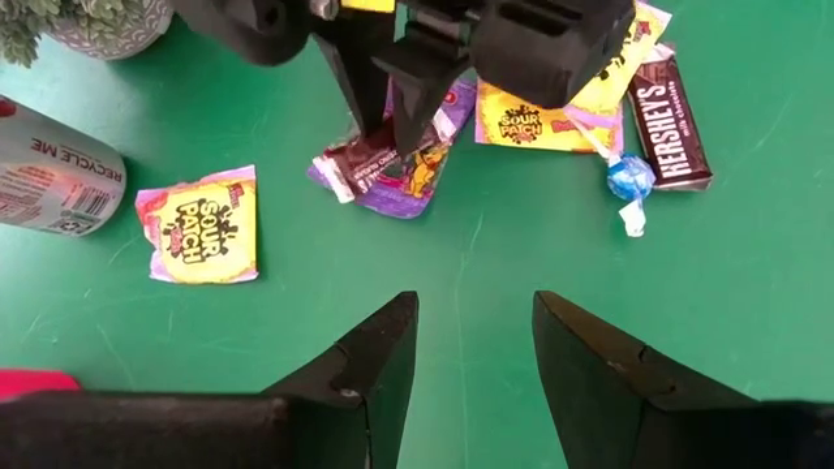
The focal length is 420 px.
Query: Estimate how far from the lens the yellow packet at column 196, row 215 is. Roughly is fine.
Result: Roughly 25 cm.
Query: how wide would u say the yellow packet at column 196, row 215 is
Roughly is fine.
Result: Roughly 6 cm.
Query: Judging by the image, how wide do you think the brown bar at column 670, row 138 is? Roughly is fine.
Result: Roughly 3 cm.
